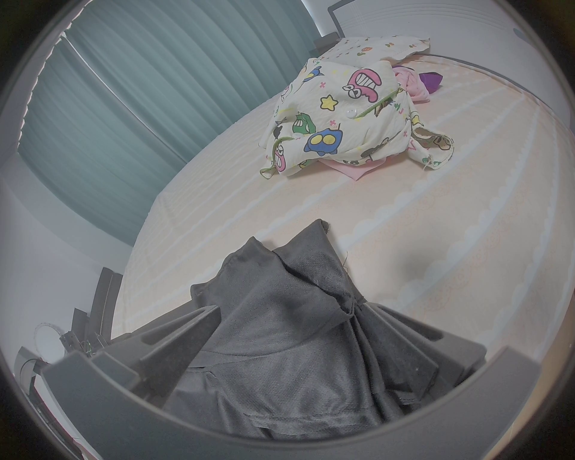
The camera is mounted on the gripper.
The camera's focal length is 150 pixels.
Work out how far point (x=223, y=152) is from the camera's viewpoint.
57.6cm or so.
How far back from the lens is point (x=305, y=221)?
Point (x=305, y=221) sits about 19.5cm away.
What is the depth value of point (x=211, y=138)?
Roughly 120.0cm.
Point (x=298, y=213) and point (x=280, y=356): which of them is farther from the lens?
Point (x=298, y=213) is farther.
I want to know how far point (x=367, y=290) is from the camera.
12.4cm from the camera.
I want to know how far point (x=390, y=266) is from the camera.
12.3cm.
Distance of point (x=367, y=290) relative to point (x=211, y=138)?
Looks like 159.5cm.
